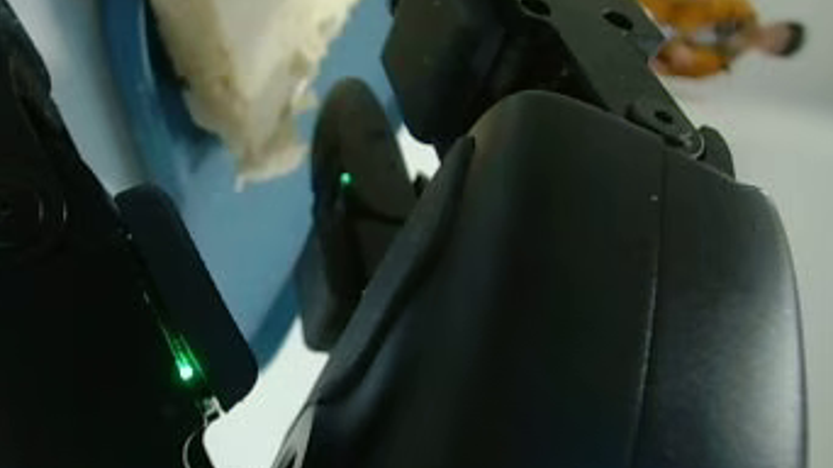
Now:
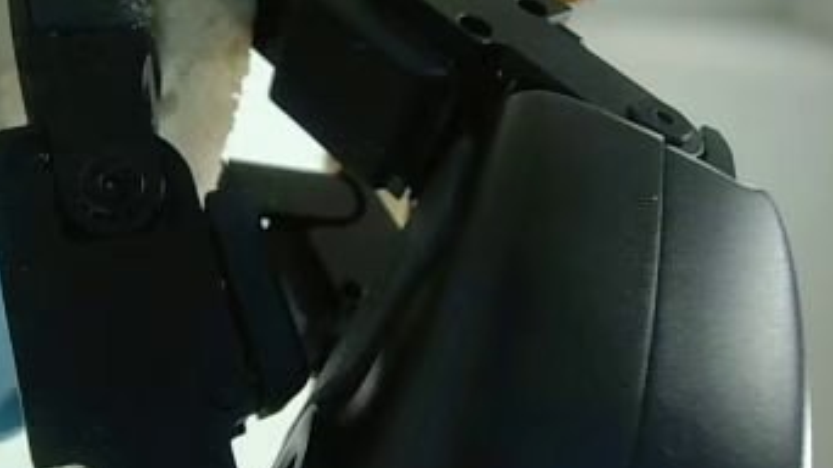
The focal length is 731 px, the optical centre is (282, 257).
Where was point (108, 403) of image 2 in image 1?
on the gripper
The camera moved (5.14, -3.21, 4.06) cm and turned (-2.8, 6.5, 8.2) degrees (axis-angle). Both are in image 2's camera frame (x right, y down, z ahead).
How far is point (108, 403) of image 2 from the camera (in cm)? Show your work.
Same point in image 1: it moves with the camera, so can't triangulate
Depth ≈ 7.4 cm
